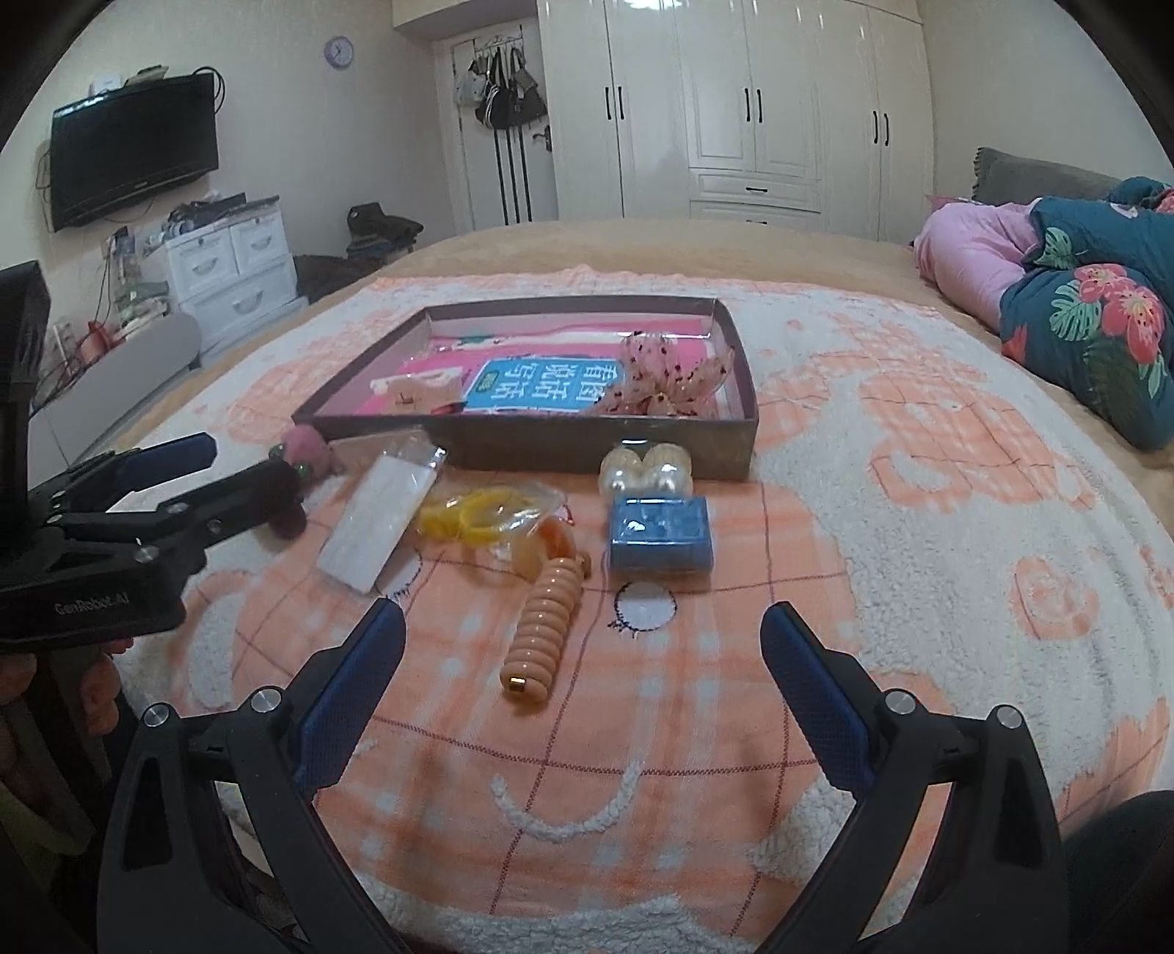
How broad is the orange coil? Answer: It's about 1.8cm across.
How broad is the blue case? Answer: It's about 4.1cm across.
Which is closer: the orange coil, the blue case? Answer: The orange coil, by the look of it.
